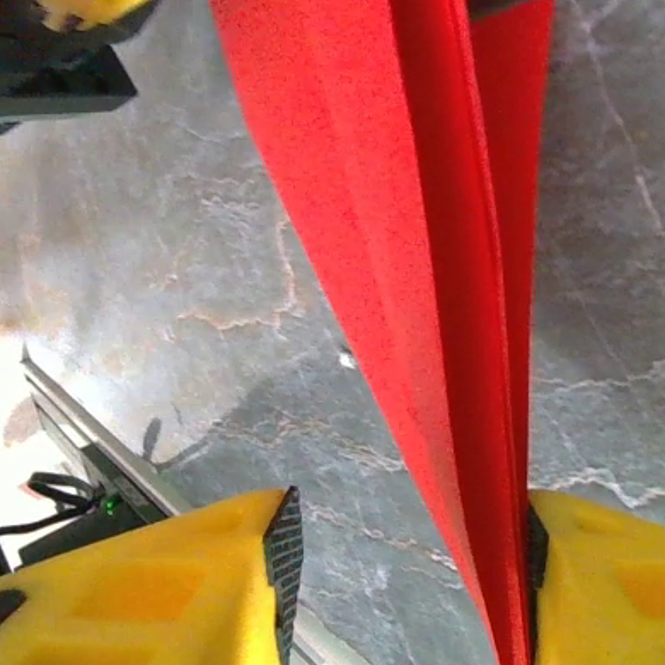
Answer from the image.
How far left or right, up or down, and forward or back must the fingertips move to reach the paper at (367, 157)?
left 0.6 cm, up 4.3 cm, forward 3.3 cm
